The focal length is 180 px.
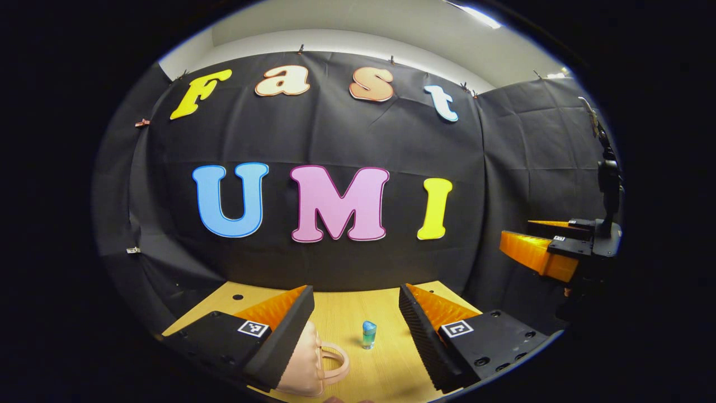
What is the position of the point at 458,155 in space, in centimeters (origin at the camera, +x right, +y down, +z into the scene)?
(49.8, -27.4, 75.0)

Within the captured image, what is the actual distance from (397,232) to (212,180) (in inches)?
31.48

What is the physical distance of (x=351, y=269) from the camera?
2.292 feet

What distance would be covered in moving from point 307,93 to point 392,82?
43.9 centimetres

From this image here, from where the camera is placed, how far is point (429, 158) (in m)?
0.72

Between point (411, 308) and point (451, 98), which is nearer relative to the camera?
point (411, 308)

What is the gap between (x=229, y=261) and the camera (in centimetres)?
61.9

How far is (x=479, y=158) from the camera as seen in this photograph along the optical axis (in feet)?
2.53

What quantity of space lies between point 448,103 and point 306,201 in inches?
37.05

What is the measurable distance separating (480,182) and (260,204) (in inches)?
40.48

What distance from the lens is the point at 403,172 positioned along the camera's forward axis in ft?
2.31

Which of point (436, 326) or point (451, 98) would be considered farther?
point (451, 98)

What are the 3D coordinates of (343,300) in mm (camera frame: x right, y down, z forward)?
(-56, 458, 656)

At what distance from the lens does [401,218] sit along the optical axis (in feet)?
2.32

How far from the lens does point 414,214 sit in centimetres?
71.4

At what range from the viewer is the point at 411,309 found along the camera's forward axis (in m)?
0.10

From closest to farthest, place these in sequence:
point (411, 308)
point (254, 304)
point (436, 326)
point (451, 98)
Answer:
point (436, 326) < point (411, 308) < point (254, 304) < point (451, 98)

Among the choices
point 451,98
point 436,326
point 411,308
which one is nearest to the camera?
point 436,326

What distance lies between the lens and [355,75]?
669mm

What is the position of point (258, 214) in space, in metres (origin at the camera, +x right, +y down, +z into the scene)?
(-0.366, 0.040, 0.596)

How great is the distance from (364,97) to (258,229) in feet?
2.56

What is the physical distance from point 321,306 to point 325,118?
85.7cm
